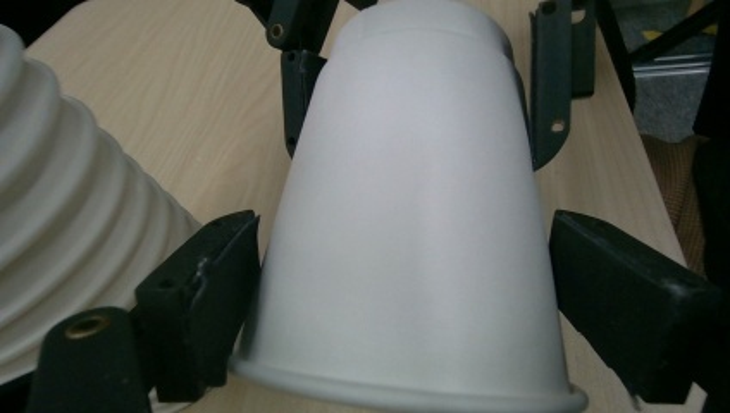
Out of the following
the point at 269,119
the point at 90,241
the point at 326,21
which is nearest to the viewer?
the point at 90,241

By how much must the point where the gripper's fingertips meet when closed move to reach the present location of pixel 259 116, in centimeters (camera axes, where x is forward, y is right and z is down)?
(16.8, -9.0, -7.6)

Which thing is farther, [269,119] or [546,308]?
[269,119]

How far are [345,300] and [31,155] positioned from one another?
8.7 cm

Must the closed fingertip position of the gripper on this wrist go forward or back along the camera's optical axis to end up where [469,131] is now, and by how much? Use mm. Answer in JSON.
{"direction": "back", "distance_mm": 33}

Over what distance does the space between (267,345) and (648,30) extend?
1.25m

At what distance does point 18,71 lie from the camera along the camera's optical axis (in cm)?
9.1

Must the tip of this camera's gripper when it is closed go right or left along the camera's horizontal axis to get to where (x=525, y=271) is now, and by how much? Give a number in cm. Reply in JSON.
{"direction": "right", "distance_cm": 2.1}

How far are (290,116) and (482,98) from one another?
6.7cm

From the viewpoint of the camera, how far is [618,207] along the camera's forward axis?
0.608 ft

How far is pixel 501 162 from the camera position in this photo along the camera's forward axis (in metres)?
0.08

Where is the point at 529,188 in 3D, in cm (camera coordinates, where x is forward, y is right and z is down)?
(8.2, 3.6, -0.4)

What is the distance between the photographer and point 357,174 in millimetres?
76

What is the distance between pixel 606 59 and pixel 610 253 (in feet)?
0.79

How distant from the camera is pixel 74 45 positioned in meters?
0.42

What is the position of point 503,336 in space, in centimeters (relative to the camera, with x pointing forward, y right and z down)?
(6.1, 2.3, 2.1)

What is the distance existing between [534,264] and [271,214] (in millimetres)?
177

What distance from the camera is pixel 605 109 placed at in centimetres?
22.3

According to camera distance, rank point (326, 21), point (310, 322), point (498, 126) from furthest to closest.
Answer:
point (326, 21), point (498, 126), point (310, 322)

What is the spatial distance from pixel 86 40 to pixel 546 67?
1.707 feet

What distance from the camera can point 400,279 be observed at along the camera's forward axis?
0.208 ft

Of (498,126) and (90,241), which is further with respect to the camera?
(90,241)

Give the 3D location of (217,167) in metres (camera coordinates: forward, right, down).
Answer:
(0.257, -0.102, -0.027)

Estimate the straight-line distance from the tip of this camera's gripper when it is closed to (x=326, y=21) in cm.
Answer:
7.8

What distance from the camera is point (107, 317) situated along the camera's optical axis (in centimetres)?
6.5

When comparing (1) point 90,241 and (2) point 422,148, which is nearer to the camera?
(2) point 422,148

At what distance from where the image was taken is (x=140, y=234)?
0.408 feet
